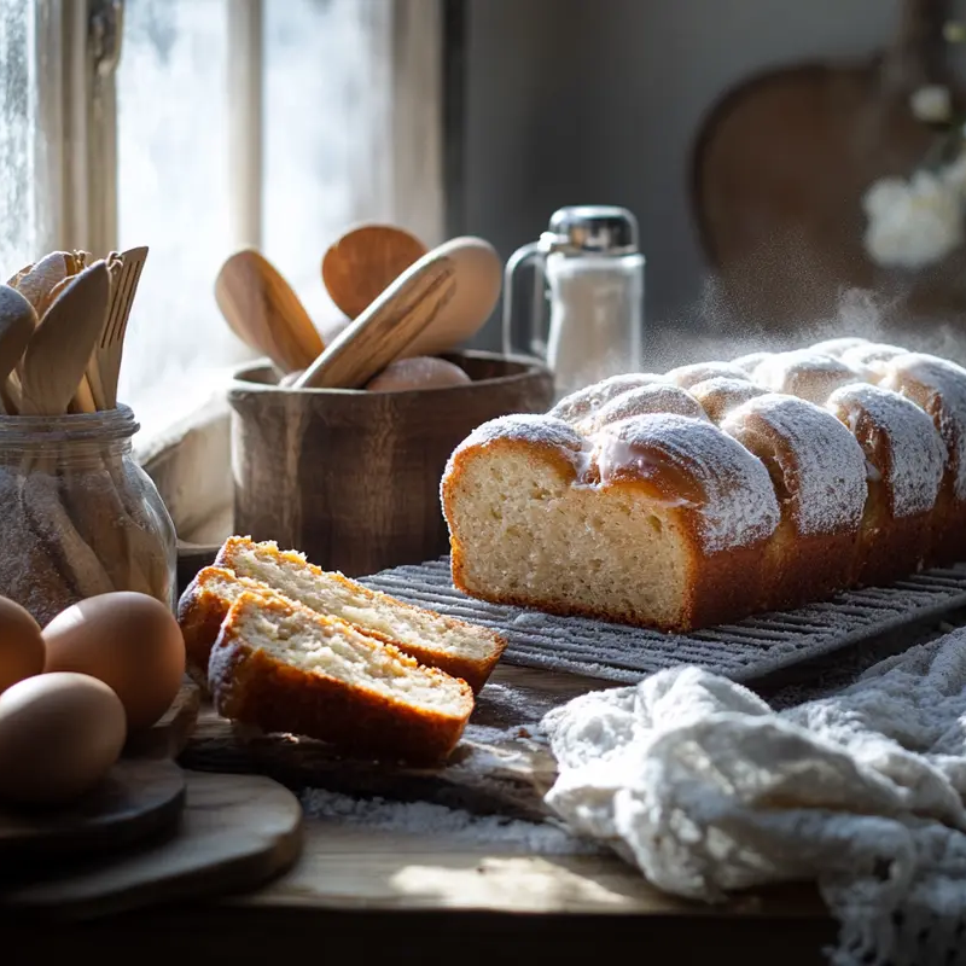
Q1. In the real world, how wide is the sugar shaker at <581, 297>?
A1. 2.9 in

Q2. Please estimate the real-world length of the wooden bowl at <361, 459>, taking its longest visible dimension.
A2. 5.7 in

Q3. distance from camera to the sugar shaker at <581, 297>?
A3. 55.9 in

